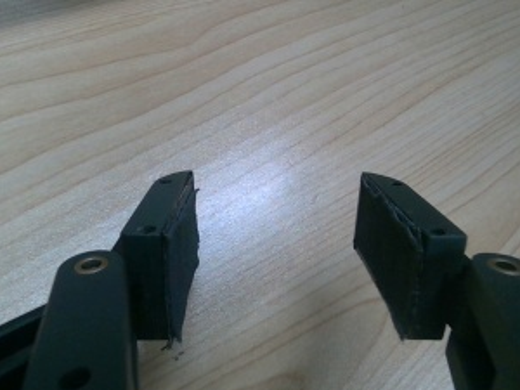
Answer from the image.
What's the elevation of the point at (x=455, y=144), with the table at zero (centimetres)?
0.0 centimeters
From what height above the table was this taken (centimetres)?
11.2 centimeters
